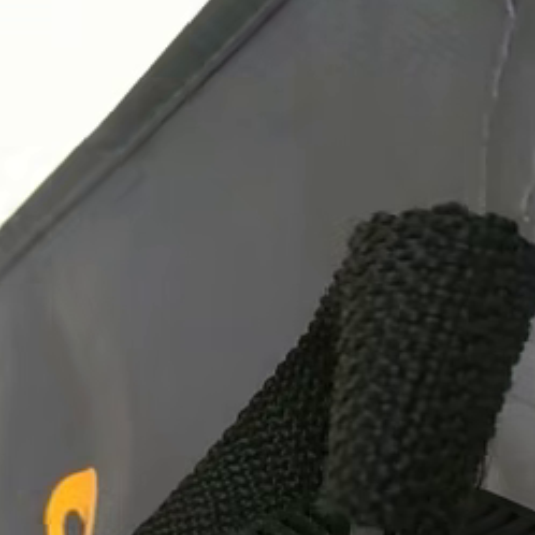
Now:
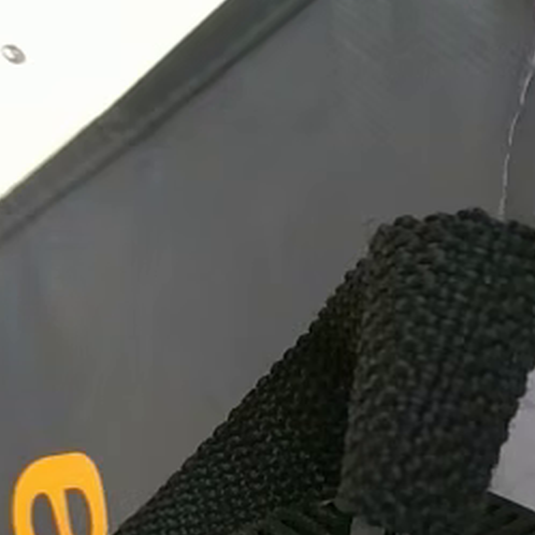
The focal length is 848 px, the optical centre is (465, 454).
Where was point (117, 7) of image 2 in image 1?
out of view
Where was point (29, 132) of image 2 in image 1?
out of view
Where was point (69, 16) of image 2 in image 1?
out of view
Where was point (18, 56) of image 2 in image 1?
out of view
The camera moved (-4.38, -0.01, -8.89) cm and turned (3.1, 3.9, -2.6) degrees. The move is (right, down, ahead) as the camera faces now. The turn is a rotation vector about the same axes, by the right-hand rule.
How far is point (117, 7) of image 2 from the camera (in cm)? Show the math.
Match in image 1: out of view, so can't triangulate
Depth ≈ 53.3 cm
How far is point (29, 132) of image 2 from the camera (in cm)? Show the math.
Match in image 1: out of view, so can't triangulate
Depth ≈ 56.1 cm
